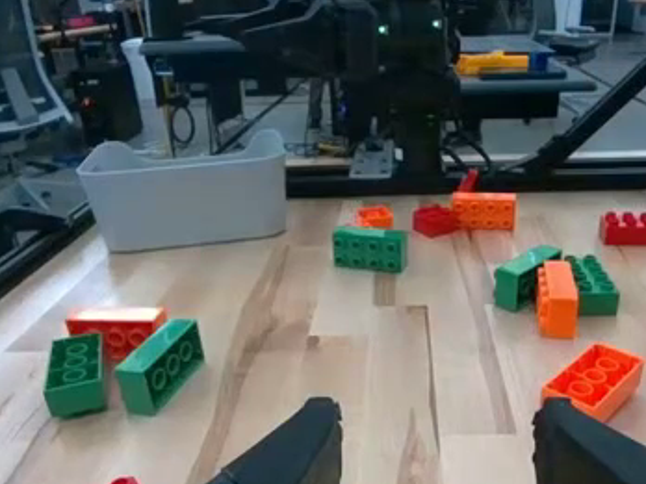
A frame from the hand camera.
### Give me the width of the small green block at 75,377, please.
3.4 cm

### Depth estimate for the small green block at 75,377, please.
36.0 cm

